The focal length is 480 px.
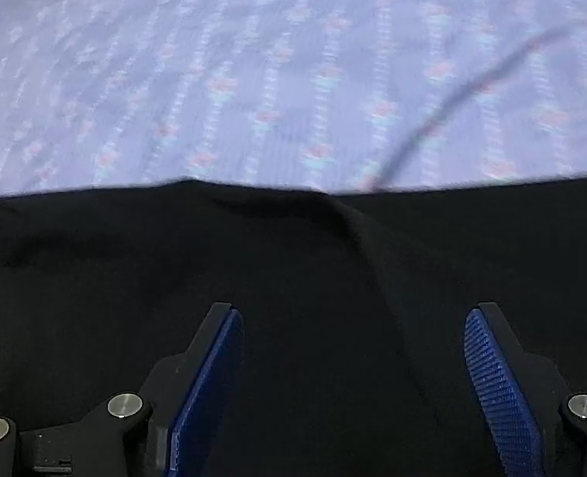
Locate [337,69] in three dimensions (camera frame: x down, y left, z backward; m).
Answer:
(-0.150, -0.038, -0.405)

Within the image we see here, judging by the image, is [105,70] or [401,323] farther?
[105,70]

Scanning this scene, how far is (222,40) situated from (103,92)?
145mm

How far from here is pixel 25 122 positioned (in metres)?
0.506

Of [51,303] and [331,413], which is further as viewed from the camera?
[51,303]

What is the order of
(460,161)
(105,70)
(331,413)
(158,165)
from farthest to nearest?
1. (105,70)
2. (158,165)
3. (460,161)
4. (331,413)

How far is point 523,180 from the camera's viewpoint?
0.992 feet

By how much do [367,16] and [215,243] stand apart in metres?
0.276

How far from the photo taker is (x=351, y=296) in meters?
0.294

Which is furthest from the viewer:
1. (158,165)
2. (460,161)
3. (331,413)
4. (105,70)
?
(105,70)

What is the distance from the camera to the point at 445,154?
0.332 m

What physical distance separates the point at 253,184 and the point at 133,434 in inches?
11.54

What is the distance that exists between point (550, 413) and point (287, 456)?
8.23 inches

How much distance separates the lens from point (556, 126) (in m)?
0.319

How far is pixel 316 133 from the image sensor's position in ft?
1.222

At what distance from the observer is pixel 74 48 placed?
1.843ft

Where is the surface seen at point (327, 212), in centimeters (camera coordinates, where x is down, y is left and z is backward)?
(-1.7, -2.3, -31.8)

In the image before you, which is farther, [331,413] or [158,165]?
[158,165]

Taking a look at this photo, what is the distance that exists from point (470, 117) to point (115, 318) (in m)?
0.307

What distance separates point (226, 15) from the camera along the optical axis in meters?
0.497

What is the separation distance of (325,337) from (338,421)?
0.053 metres

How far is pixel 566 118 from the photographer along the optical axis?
12.57 inches

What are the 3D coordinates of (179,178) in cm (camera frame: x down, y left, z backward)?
(-4.7, 9.4, -38.3)
